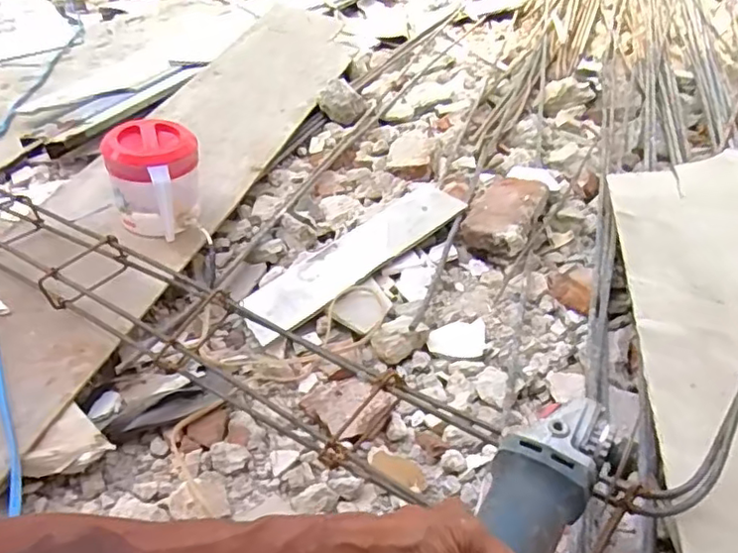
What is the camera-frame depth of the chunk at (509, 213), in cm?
104.2
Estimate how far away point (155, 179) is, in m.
0.914
